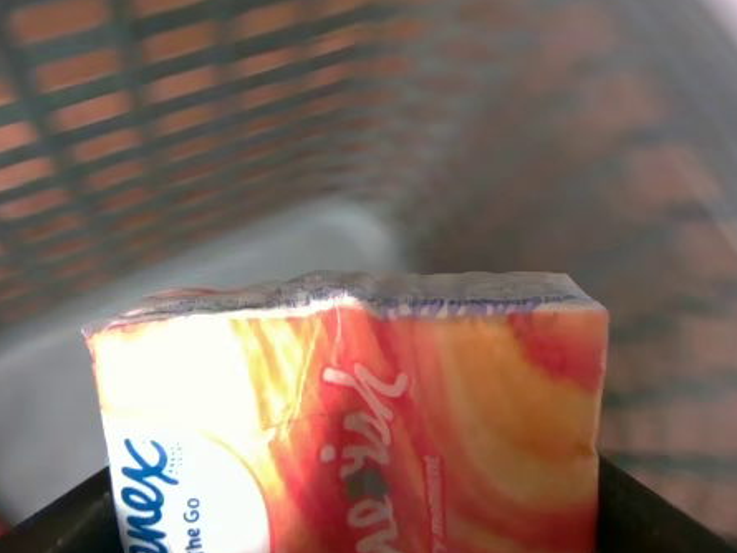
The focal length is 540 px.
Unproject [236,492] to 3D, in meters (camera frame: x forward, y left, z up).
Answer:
(0.065, 0.016, -0.026)

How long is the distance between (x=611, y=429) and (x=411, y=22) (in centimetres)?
23.1

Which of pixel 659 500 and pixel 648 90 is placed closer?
pixel 659 500

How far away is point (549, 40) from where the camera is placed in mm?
221

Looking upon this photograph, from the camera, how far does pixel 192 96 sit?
0.215 metres

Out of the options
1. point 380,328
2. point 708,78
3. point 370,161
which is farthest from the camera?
point 370,161

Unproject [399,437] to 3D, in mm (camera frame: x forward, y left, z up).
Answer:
(64, -4, -19)

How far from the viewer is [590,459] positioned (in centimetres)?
6.6

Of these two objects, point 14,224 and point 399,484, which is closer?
point 399,484

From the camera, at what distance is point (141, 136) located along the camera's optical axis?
21.9 centimetres

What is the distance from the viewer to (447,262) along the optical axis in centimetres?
36.2

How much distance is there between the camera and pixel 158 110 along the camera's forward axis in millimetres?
211

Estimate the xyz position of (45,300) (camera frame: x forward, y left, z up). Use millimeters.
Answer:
(291, 178, -13)

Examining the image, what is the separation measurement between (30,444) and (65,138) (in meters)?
0.192

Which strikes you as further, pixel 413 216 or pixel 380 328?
pixel 413 216

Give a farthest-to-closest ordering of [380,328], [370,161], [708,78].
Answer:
[370,161], [708,78], [380,328]

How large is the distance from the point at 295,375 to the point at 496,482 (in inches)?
1.09

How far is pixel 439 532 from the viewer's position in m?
0.066

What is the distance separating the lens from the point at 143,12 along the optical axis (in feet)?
0.551

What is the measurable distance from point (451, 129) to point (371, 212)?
111mm

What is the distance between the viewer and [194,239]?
0.329 metres

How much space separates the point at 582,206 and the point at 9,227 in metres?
0.250
